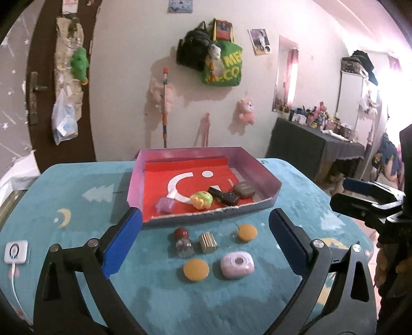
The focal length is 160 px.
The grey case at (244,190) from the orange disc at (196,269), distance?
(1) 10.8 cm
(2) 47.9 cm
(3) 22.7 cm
3
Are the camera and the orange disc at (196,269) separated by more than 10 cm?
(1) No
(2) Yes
2
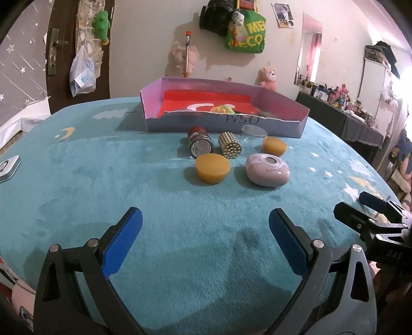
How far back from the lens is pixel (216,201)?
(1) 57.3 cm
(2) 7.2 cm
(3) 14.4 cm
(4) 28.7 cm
3
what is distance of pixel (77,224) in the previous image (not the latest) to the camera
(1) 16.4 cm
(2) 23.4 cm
2
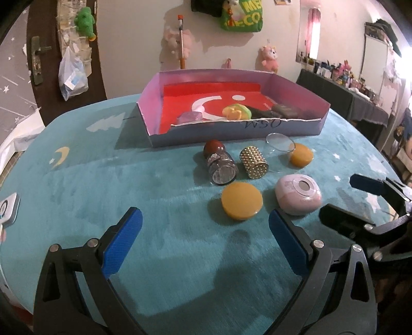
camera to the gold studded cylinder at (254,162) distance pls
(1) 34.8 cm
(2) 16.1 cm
2
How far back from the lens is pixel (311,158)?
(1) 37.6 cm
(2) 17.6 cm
2
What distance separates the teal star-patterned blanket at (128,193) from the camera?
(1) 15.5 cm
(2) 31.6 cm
1
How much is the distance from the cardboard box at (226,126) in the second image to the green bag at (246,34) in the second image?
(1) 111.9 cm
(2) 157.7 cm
1
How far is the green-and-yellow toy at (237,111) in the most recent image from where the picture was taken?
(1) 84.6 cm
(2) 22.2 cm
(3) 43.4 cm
2
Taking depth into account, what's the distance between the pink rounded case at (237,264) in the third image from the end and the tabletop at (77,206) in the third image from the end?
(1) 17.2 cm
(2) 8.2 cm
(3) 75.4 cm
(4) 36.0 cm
4
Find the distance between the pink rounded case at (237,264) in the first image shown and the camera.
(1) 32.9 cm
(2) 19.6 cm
2
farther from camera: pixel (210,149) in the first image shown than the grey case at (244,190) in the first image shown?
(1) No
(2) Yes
2
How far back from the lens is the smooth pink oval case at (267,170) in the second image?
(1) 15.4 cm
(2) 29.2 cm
1
